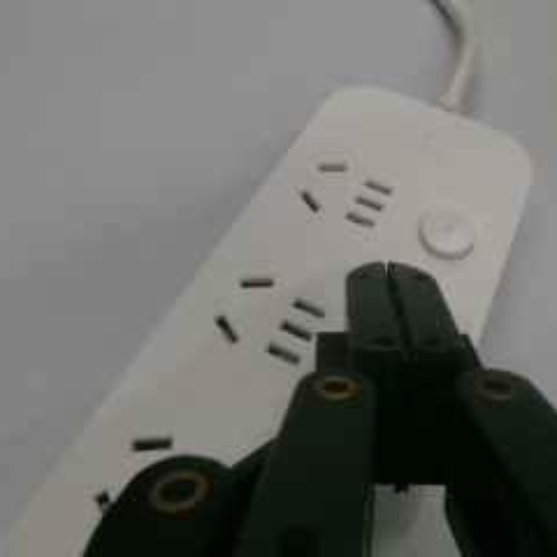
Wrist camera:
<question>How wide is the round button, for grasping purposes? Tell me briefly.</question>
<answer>About 14 mm across.</answer>
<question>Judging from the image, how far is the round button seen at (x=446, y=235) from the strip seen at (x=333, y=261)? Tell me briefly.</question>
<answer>Looks like 30 mm.</answer>
